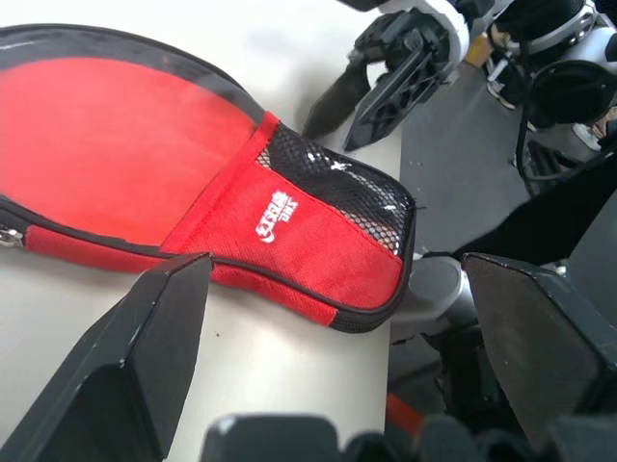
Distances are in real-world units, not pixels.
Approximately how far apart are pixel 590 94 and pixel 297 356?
301mm

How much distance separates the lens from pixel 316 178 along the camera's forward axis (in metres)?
0.239

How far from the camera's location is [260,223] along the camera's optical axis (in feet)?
0.665

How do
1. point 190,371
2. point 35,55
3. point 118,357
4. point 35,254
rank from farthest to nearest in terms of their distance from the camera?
point 35,55 > point 35,254 > point 190,371 > point 118,357

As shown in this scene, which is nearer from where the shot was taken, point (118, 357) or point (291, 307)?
point (118, 357)

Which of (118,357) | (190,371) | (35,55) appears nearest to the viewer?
(118,357)

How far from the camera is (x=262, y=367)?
180 millimetres

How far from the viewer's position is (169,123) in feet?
0.765

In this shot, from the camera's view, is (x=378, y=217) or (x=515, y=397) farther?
(x=378, y=217)

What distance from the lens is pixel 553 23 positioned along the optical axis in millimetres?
291

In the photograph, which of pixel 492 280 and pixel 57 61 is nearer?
pixel 492 280

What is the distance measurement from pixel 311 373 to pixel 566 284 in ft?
0.447

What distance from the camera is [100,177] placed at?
0.631 feet

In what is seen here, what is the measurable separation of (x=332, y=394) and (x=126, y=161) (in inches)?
6.39

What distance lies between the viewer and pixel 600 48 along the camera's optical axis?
28.7 centimetres

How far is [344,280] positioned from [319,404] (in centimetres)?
6.2

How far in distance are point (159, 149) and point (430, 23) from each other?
0.181 meters

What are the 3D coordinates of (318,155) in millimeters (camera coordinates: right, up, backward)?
(7, 50, -248)

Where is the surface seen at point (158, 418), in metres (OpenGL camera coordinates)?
(-0.026, -0.033, -0.067)

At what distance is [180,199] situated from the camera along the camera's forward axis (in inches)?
7.91

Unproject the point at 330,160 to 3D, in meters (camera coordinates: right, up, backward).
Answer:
(0.014, 0.047, -0.248)

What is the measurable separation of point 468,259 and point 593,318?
40 mm

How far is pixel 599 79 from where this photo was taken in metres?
0.285
